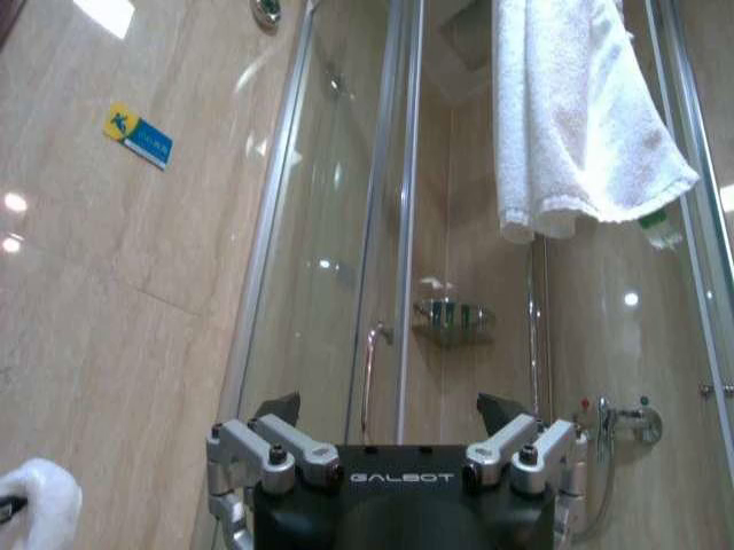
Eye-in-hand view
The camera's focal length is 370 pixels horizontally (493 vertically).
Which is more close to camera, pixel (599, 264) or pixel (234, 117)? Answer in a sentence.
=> Pixel (234, 117) is in front.
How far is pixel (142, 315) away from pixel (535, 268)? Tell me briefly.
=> approx 119.9 centimeters
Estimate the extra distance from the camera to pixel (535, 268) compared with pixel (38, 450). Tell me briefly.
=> 71.5 centimeters.
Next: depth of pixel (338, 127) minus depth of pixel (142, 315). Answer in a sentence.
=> The gap is 19.0 centimeters.
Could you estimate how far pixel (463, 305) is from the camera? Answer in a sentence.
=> The camera is 146.0 centimeters from pixel (463, 305).
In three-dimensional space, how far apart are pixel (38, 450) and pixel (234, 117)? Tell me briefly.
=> Looks like 67.2 centimeters.
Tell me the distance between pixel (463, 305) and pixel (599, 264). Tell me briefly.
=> Roughly 46.8 centimeters in a straight line.
